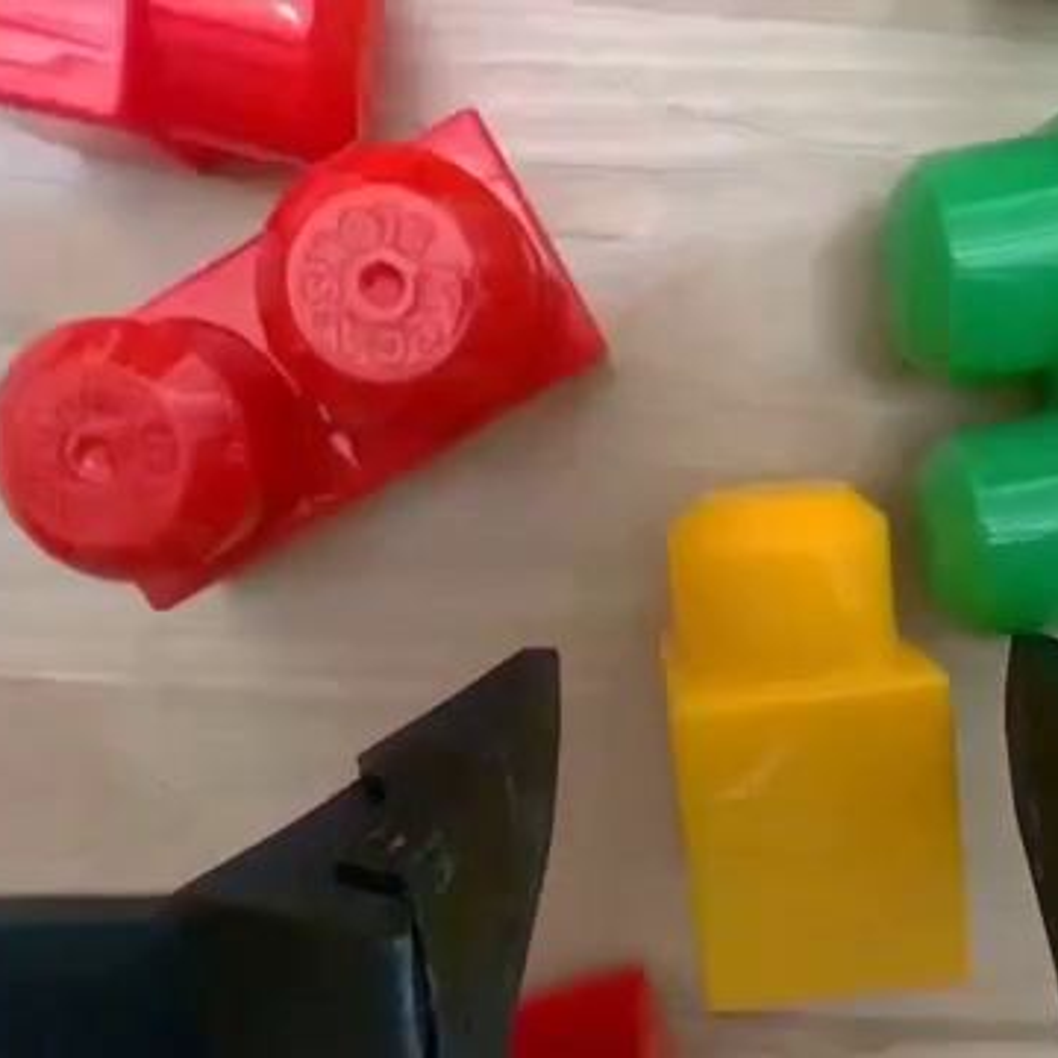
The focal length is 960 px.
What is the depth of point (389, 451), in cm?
11.4
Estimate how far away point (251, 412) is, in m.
0.103
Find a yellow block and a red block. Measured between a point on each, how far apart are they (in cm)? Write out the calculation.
Yellow block: at (812, 715), depth ≈ 11.0 cm
Red block: at (204, 415), depth ≈ 9.9 cm
Offset in the image plane ≈ 7.4 cm
Depth offset = 11.0 − 9.9 = 1.1 cm
Total distance = √(offset in the image plane² + depth offset²) = √(7.4² + 1.1²) = 7.5 cm
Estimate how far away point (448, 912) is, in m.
0.068
